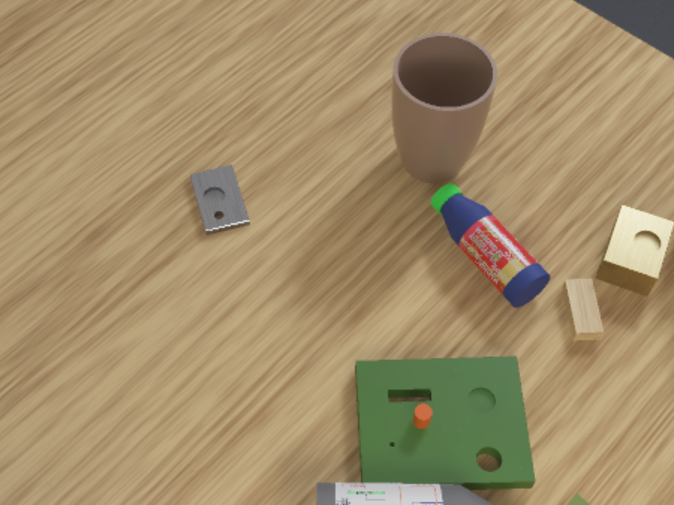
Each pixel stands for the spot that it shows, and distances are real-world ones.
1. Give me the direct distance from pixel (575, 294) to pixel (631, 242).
0.073 meters
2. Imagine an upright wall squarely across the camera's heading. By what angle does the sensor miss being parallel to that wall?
58°
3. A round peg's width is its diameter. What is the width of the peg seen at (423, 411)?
0.015 meters
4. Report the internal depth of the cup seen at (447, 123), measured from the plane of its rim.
0.126 meters
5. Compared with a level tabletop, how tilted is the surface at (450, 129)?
89°
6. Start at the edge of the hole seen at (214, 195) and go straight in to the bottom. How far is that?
0.006 meters
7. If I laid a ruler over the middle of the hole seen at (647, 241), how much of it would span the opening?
0.025 meters
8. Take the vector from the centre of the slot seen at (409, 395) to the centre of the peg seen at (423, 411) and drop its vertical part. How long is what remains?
0.025 meters
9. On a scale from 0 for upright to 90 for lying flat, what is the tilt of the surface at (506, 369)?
90°
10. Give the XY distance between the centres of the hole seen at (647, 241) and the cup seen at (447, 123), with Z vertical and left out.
0.228 meters
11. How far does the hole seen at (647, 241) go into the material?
0.005 meters
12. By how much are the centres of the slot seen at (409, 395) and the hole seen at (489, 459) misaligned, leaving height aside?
0.086 meters
